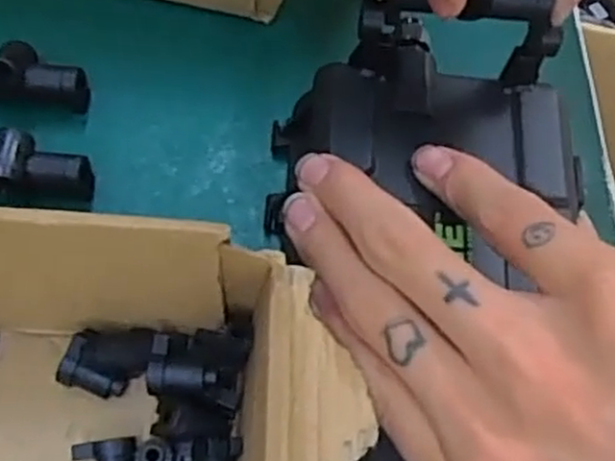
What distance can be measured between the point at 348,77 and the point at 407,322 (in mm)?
101

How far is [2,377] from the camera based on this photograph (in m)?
0.229

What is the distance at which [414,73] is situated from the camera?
0.823ft

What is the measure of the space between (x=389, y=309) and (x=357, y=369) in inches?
0.69

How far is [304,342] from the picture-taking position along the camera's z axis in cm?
18.2

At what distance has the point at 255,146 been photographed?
27.4cm

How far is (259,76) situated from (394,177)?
82 mm

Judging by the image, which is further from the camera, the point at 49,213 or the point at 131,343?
the point at 131,343

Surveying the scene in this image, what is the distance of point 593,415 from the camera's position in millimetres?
157

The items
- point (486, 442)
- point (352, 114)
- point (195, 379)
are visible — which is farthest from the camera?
point (352, 114)

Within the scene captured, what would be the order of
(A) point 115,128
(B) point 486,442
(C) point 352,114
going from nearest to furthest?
(B) point 486,442 < (C) point 352,114 < (A) point 115,128

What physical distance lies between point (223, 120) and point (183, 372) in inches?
4.13

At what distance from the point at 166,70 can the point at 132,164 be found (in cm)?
4.3

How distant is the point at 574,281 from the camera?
6.57 inches

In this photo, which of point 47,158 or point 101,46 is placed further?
point 101,46

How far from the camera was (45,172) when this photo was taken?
9.79 inches

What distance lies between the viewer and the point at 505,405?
0.537 feet

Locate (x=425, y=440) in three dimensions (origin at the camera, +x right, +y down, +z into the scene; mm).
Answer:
(28, 51, 178)

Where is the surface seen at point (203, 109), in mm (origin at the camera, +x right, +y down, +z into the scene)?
(-40, -46, 280)

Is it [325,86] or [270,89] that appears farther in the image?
[270,89]

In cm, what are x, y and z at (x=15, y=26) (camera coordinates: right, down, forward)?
(-11.4, -8.0, 29.0)

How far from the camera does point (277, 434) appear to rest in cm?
17.6
